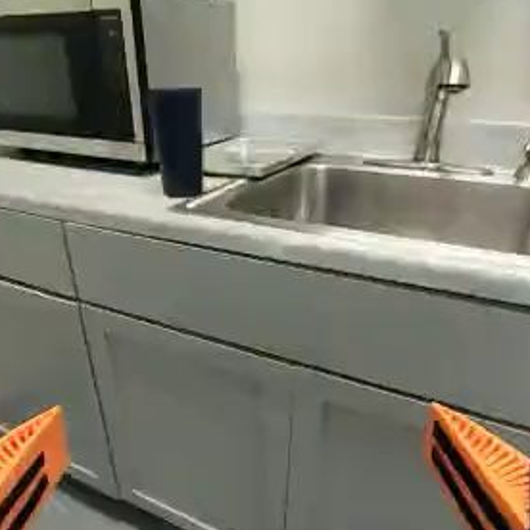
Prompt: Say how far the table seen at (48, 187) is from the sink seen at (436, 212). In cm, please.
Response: 72.2 centimeters

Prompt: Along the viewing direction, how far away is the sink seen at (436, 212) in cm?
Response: 87.5 centimeters

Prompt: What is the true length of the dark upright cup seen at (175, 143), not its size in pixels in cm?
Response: 15.7 centimeters

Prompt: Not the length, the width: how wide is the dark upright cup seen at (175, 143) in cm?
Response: 7.4 centimeters

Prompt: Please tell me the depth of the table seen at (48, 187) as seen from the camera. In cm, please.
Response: 81.6 centimeters

